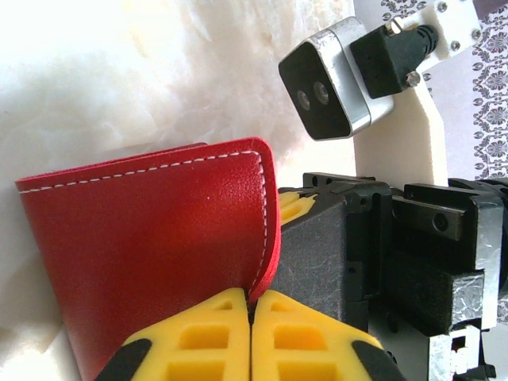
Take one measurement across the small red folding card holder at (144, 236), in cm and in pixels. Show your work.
Real size: about 6.8 cm
Edges: (51, 281), (277, 204)
Size in the image = sqrt((277 - 51)^2 + (281 - 204)^2) = 239 px
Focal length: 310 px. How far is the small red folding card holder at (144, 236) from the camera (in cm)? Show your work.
Distance = focal length * real size / size in the image = 310 * 6.8 / 239 = 8.8 cm
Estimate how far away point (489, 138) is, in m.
0.549
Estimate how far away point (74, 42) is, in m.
0.104
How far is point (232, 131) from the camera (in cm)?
18.5
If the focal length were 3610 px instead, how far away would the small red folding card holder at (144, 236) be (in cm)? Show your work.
Distance = focal length * real size / size in the image = 3610 * 6.8 / 239 = 102.7 cm
